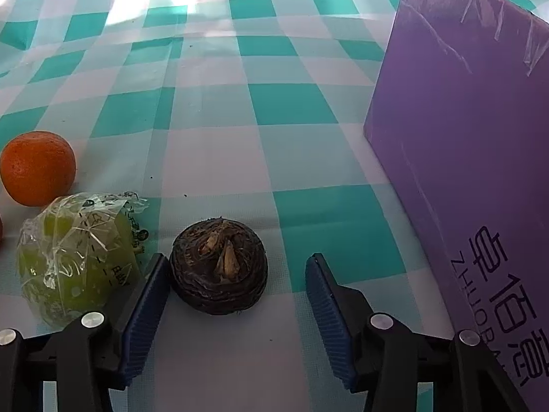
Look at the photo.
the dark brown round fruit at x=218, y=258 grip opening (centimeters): 3.4
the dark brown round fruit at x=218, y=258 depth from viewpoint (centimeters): 10.6
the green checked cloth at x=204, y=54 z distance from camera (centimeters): 27.5
